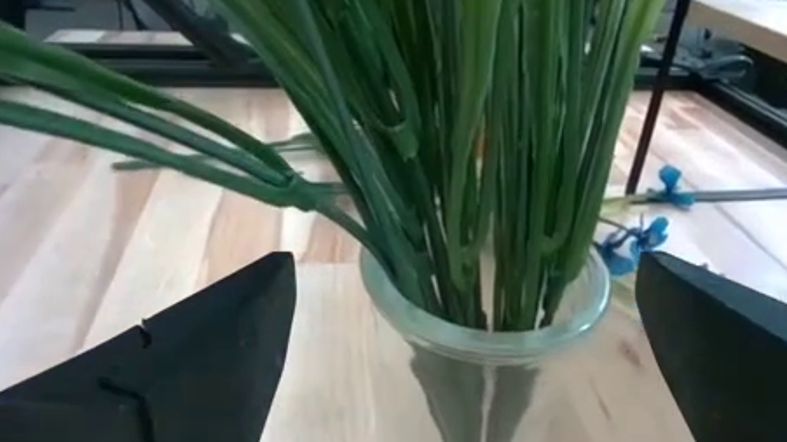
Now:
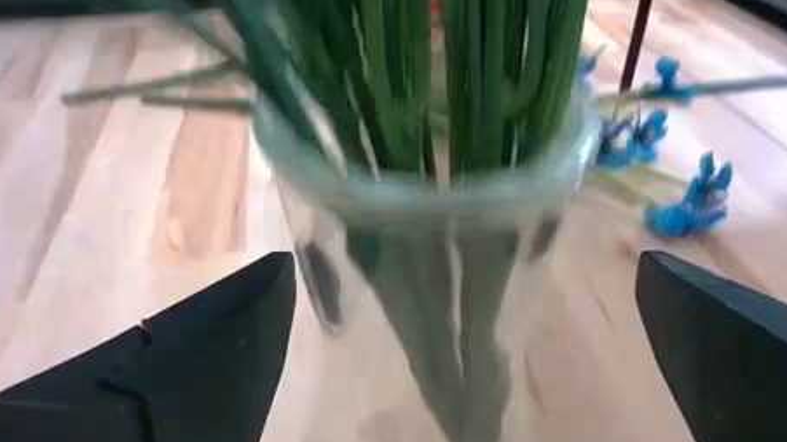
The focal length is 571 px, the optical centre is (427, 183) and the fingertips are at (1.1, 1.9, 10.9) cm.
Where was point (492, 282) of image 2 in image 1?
[518, 400]
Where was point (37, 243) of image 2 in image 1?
[89, 303]
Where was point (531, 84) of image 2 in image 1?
[562, 235]
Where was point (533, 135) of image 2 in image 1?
[562, 272]
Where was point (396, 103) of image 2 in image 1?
[459, 243]
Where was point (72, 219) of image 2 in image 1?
[120, 281]
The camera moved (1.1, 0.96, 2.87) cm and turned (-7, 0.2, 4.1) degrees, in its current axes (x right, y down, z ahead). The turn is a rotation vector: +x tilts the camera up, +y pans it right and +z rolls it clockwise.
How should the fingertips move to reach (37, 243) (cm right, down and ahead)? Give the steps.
Same point in image 1: (89, 303)
Lens distortion: small
Corrected for the turn = (89, 303) rotated by (7, -0.2, -4.1) degrees = (100, 255)
Parallax in x = 100 − 37 = 63 px
Pixels from centre = 100 − 427 = -327 px
Depth = (focal length × move right − pixels from centre × move ahead) / parallax = (571 × 1.1 − (-327) × 2.87) / 63 = (628.1 − (-938.49)) / 63 = 1566.59 / 63 = 24.9 cm
Right of the camera ≈ -17.2 cm
Down from the camera ≈ 2.6 cm
Offset = (right, down, depth) − fingertips = (-17.2, 2.6, 24.9) − (1.1, 1.9, 10.9) = (-18.3, 0.7, 14.0) cm
Between the fingers? no
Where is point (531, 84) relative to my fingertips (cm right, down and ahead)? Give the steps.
Same point in image 1: (562, 235)
Lens distortion: small
Corrected for the turn = (562, 235) rotated by (7, -0.2, -4.1) degrees = (560, 155)
Parallax in y = 155 − 84 = 71 px
Pixels from centre = 155 − 183 = -28 px
Depth = (focal length × move down − pixels from centre × move ahead) / parallax = (571 × 0.96 − (-28) × 2.87) / 71 = (548.16 − (-80.36)) / 71 = 628.52 / 71 = 8.9 cm
Right of the camera = (x − centre x) × depth / focal length = (531 − 427) × 8.9 / 571 = 1.6 cm
Down from the camera = (y − centre y) × depth / focal length = (84 − 183) × 8.9 / 571 = -1.5 cm
Offset = (right, down, depth) − fingertips = (1.6, -1.5, 8.9) − (1.1, 1.9, 10.9) = (0.5, -3.4, -2.0) cm
Between the fingers? no
